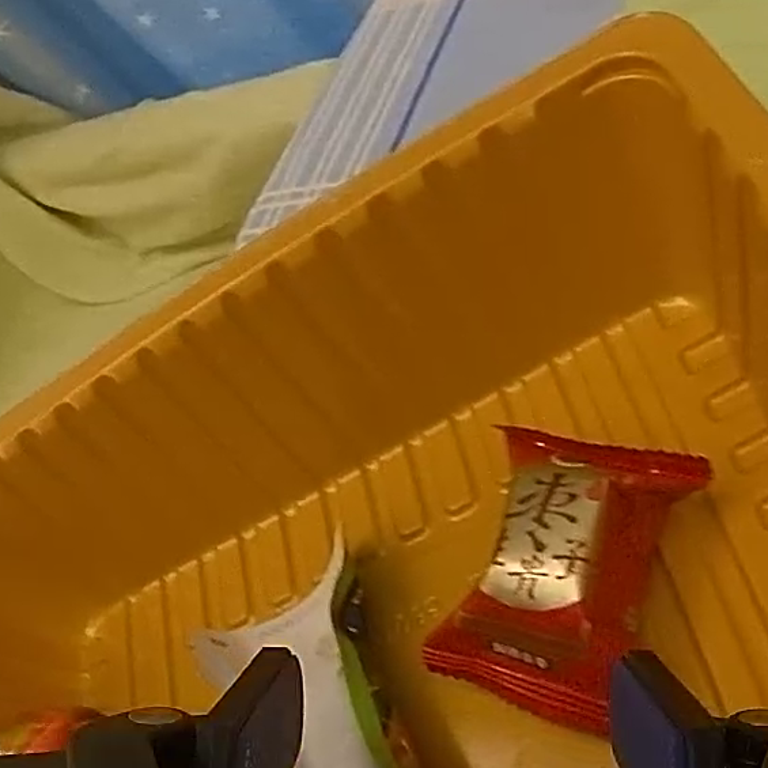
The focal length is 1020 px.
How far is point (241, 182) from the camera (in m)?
0.86
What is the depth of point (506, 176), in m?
0.24
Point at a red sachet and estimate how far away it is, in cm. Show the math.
Position in the image: (544, 627)
Edge pixels: (516, 703), (608, 446)
Span in the image = √((608 − 516)² + (703 − 446)²) = 273 px
True span ≈ 5.8 cm
Depth = focal length × true span ÷ span in the image = 1020 × 5.8 ÷ 273 = 21.7 cm
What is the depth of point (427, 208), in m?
0.24
